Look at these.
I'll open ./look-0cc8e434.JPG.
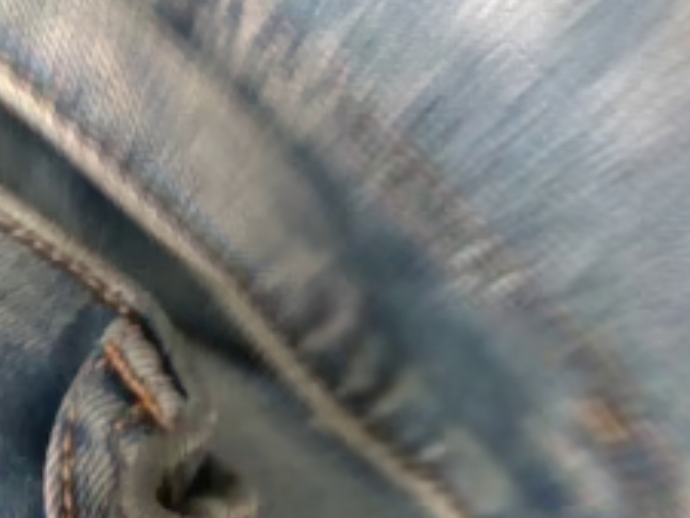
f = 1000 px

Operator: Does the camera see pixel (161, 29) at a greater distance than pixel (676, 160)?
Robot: No
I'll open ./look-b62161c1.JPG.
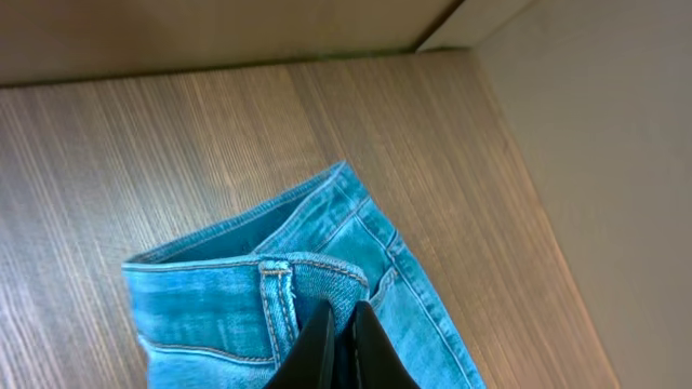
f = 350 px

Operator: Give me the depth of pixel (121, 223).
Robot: 239 mm
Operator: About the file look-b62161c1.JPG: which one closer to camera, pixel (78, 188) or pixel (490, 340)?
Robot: Pixel (78, 188)
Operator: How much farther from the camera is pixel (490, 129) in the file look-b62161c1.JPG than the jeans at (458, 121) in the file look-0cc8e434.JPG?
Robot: 316 mm
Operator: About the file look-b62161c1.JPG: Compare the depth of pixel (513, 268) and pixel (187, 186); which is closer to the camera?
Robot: Pixel (187, 186)
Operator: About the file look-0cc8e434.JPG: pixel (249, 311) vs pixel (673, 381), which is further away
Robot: Pixel (673, 381)
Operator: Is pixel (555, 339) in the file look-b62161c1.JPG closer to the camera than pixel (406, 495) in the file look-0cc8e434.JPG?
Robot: No
